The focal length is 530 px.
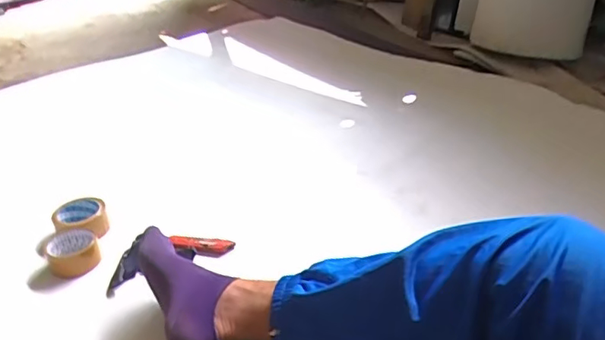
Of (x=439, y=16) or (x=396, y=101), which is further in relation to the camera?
(x=439, y=16)

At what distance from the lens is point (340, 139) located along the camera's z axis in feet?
4.196

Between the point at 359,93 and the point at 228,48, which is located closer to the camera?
the point at 359,93

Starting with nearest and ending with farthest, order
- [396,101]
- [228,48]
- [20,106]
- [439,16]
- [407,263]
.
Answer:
1. [407,263]
2. [396,101]
3. [20,106]
4. [228,48]
5. [439,16]

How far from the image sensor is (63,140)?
1.528m

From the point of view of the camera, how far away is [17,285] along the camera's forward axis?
84.8 cm

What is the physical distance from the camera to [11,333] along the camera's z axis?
2.537 ft

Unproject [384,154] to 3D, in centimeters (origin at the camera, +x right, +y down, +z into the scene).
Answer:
(20.1, -3.8, 127.7)

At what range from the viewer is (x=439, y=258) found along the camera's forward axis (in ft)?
1.935

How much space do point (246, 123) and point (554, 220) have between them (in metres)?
1.032

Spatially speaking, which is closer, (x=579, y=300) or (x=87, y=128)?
(x=579, y=300)

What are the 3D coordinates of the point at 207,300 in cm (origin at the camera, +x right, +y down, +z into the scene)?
(-12.3, 17.0, 68.4)

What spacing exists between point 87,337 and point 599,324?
65.3 centimetres

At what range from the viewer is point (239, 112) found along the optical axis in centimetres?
144.6

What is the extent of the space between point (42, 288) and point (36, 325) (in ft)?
0.244

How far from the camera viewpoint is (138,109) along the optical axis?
1.433 meters

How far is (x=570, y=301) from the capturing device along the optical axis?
19.20 inches

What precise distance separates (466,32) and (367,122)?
76.3cm

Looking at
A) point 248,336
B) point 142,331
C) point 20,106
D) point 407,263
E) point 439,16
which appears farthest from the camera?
point 439,16

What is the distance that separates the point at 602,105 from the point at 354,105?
1.971 feet

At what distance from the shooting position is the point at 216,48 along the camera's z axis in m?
1.826

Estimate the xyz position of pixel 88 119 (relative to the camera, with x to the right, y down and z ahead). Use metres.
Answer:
(-0.598, -0.141, 1.467)

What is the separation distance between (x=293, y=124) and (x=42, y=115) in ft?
2.350
